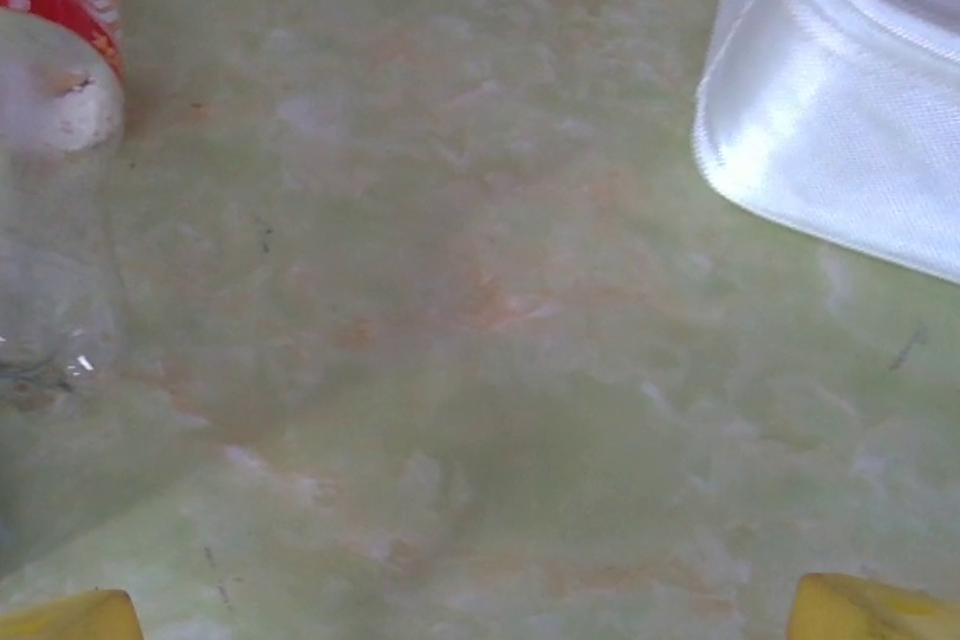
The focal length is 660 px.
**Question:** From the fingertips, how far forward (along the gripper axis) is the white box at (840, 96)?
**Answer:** Depth-wise, along the approach, the white box lies in front of the fingers by 16.3 cm.

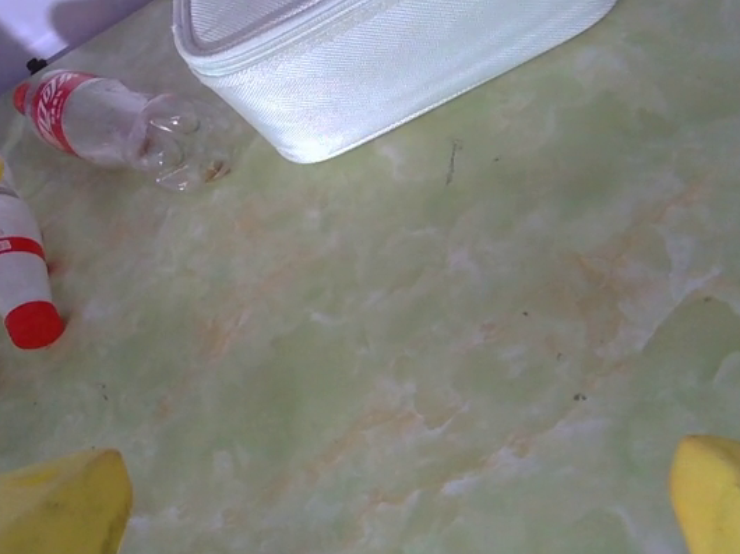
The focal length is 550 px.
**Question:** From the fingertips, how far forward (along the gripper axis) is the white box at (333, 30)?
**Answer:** Depth-wise, along the approach, the white box lies in front of the fingers by 19.6 cm.

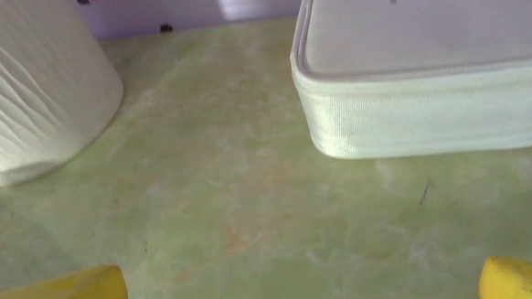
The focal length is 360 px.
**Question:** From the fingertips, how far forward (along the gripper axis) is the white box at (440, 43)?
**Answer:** Depth-wise, along the approach, the white box at (440, 43) lies in front of the fingers by 20.7 cm.

